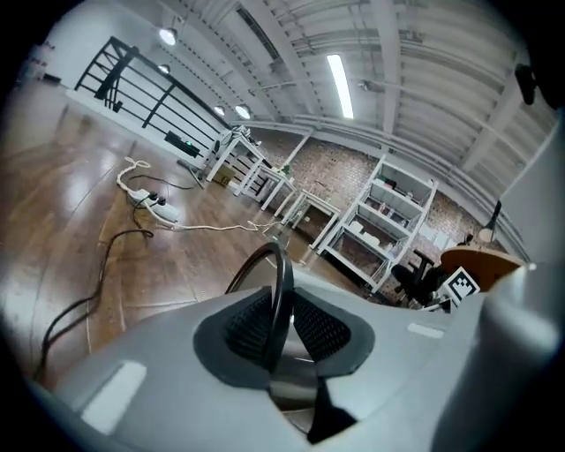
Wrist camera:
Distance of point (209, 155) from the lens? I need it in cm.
198.4 centimetres
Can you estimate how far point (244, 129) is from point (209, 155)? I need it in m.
0.880 metres
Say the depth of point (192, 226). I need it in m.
0.500 metres
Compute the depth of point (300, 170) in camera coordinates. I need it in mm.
3175 millimetres
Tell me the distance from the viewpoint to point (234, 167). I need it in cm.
267.0 centimetres
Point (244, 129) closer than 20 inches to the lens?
no
